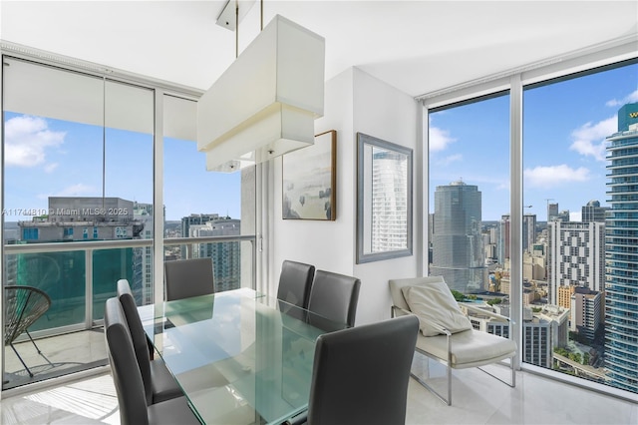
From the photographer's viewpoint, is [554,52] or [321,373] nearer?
[321,373]

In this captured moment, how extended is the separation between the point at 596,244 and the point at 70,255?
441 centimetres

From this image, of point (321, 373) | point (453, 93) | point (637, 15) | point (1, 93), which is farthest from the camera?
point (453, 93)

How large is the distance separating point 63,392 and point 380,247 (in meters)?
2.87

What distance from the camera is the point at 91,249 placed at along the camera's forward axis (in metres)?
2.84

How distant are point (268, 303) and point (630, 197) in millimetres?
2890

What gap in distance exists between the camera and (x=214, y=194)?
353 centimetres

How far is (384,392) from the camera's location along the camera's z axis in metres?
1.17

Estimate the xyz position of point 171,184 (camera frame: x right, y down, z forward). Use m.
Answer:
(-1.51, -0.29, 3.24)

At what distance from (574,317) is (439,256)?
123 cm

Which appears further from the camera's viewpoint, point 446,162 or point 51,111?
point 446,162

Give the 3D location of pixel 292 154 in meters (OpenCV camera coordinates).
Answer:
(-0.28, -0.61, 3.29)

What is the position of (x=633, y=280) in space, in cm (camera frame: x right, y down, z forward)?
(234, 51, 234)

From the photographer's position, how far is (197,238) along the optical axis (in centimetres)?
342

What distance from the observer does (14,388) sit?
8.08 ft

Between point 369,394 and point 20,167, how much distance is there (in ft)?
10.2

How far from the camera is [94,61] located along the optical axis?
266cm

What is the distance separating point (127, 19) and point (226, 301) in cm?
214

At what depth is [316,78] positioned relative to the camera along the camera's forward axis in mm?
1340

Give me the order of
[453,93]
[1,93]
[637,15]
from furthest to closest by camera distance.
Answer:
1. [453,93]
2. [1,93]
3. [637,15]

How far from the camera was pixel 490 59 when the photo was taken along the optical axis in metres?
2.61

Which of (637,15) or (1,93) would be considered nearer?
(637,15)

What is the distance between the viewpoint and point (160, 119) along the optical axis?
314 cm
